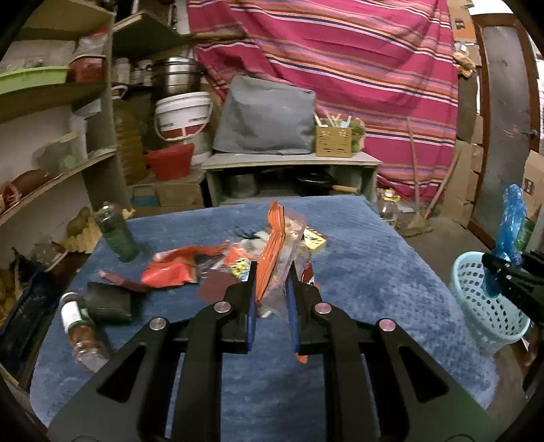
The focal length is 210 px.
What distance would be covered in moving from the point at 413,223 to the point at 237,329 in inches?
61.10

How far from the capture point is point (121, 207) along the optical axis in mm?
735

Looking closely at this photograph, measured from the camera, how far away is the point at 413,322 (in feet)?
0.70

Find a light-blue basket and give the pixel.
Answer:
[476,306]

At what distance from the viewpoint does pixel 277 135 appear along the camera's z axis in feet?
2.82

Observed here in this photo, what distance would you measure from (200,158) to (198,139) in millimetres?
99

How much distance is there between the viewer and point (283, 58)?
926mm

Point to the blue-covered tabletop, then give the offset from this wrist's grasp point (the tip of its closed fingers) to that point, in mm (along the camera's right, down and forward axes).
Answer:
(367, 272), offset (159, 58, 184)

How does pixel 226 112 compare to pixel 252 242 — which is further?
pixel 226 112

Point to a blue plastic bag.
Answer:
[508, 238]

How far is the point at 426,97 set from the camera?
998 mm

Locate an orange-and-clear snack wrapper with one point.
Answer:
[277,252]

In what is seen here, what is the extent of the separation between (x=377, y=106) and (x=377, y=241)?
3.554ft

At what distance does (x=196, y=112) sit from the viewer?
88.2 centimetres

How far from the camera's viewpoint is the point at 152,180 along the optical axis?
81.1 cm

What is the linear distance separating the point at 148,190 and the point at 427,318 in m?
0.93

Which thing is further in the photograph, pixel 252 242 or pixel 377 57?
pixel 377 57

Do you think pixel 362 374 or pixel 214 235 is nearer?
pixel 362 374

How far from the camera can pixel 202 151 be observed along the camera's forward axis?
993 mm

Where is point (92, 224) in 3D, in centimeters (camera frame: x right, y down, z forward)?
(-74.8, 3.2, 64.1)

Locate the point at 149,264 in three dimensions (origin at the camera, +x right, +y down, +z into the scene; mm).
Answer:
(-223, 86, 329)
